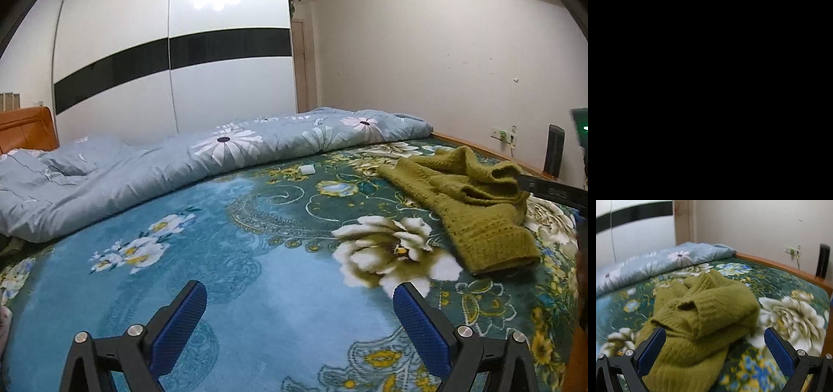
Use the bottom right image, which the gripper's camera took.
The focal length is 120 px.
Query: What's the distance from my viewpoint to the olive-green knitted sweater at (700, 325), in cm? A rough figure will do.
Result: 15 centimeters
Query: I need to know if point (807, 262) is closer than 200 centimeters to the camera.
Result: Yes
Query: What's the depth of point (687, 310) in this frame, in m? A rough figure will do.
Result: 0.18 meters
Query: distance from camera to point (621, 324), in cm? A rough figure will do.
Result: 26 centimeters
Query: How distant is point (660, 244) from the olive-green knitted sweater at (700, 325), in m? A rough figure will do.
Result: 1.91 meters
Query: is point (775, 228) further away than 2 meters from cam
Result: No
